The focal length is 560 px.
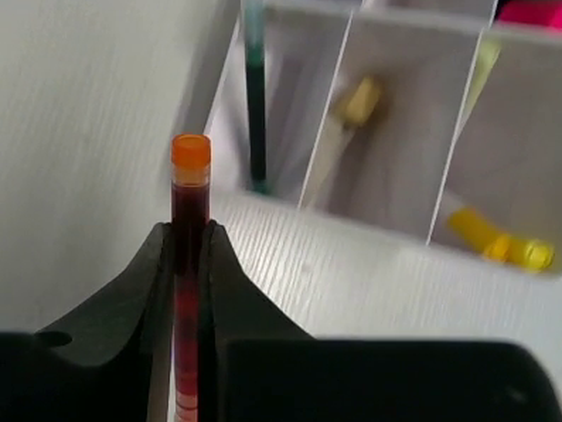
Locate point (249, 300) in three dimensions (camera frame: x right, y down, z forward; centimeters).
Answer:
(-0.5, 1.5, 9.5)

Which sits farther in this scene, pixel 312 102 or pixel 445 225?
pixel 312 102

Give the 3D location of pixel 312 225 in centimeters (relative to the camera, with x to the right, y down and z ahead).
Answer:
(1.8, 0.9, 34.0)

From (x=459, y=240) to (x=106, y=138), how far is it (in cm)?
19.8

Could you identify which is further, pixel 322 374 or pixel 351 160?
pixel 351 160

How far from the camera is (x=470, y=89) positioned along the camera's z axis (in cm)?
25.8

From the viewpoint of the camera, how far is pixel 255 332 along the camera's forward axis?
3.23 inches

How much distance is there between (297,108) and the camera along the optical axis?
308 millimetres

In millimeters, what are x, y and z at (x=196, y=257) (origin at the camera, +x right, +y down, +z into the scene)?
(-22, 12, 141)

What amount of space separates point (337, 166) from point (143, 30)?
14.3 cm

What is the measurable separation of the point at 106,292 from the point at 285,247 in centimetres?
24.3

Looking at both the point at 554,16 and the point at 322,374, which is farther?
the point at 554,16

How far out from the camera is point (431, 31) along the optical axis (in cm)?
24.8

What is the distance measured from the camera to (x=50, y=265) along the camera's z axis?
1.010 feet

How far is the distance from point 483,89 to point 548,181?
62 millimetres

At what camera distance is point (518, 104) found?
0.264 metres

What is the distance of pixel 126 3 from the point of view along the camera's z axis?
319 millimetres

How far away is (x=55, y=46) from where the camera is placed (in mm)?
310

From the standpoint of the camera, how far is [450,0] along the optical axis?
287mm

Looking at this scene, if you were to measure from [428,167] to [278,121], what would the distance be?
0.111 metres

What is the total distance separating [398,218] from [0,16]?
0.251 m

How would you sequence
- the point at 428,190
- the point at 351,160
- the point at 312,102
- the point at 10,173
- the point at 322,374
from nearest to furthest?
the point at 322,374 → the point at 428,190 → the point at 312,102 → the point at 10,173 → the point at 351,160

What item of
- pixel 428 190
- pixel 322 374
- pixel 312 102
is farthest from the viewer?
pixel 312 102
